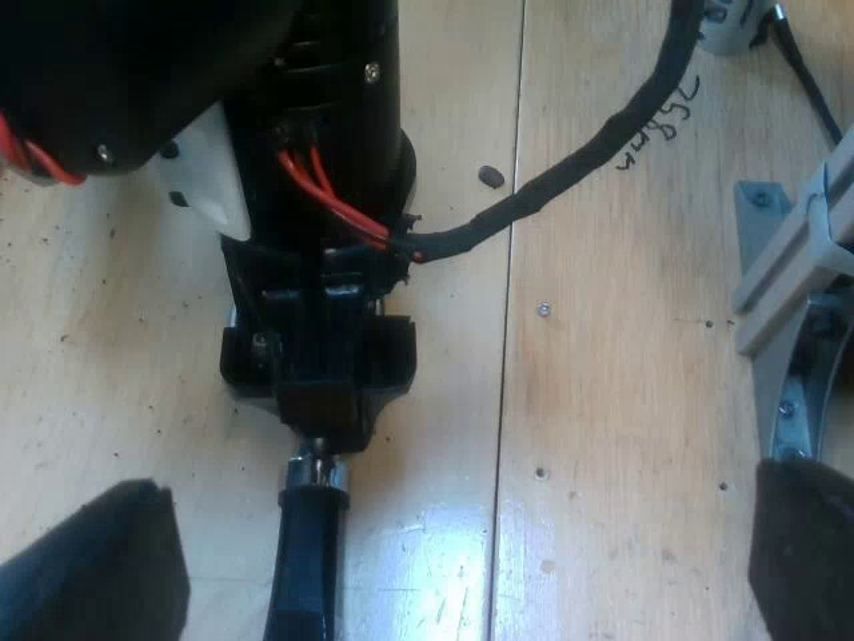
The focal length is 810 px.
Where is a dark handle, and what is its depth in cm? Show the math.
Position in the image: (300, 614)
Edge pixels: (277, 561), (336, 568)
Size in pixels = sqrt((336 - 277)**2 + (568 - 561)**2) = 59 px
True size ~ 2.1 cm
Depth = focal length * true size / size in pixels = 810 * 2.1 / 59 = 28.8 cm
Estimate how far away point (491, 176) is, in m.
0.372
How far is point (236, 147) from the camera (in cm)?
20.3
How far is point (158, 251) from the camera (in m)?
0.358
